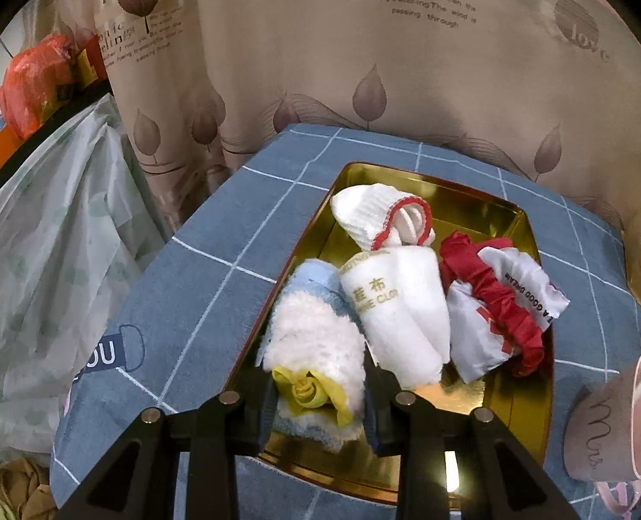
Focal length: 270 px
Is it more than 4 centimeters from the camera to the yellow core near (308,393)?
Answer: Yes
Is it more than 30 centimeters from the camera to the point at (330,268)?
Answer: No
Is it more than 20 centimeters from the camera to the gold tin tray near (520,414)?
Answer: No
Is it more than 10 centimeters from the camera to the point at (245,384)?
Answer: No
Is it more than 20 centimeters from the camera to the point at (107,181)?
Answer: Yes
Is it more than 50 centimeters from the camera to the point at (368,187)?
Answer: No
